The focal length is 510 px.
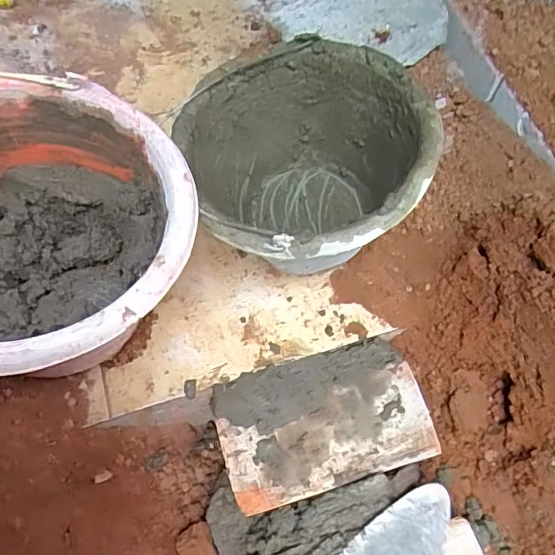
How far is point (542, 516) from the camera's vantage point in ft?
1.699

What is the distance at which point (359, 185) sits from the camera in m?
0.637

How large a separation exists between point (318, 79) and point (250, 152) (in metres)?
0.115

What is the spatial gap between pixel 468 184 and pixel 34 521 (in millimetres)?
614

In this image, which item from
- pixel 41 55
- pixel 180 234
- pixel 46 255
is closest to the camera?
pixel 180 234

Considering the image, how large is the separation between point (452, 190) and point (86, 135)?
0.433 metres

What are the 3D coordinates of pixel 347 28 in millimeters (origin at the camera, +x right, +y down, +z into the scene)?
(90, -321, 656)

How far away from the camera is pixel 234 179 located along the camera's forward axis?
0.597m

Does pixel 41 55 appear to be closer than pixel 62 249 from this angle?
No

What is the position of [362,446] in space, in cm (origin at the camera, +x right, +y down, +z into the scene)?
(9.0, 17.8, 53.6)

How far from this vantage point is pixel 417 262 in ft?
2.009

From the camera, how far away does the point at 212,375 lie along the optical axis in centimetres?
56.4

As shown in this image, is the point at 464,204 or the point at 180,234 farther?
the point at 464,204

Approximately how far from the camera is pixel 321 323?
0.591 meters

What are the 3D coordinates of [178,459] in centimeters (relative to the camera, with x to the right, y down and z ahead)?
(-11.5, 21.1, 59.0)

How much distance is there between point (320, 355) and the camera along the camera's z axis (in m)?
0.575

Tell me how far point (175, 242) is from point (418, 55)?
473 millimetres

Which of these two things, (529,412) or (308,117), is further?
(308,117)

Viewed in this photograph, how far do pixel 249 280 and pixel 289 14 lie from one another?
0.367 metres

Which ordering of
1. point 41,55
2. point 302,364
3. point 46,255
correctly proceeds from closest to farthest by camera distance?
point 46,255 < point 302,364 < point 41,55

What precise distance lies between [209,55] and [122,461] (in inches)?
23.21

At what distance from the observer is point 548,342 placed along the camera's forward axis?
0.504m

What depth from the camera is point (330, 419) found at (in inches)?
21.50
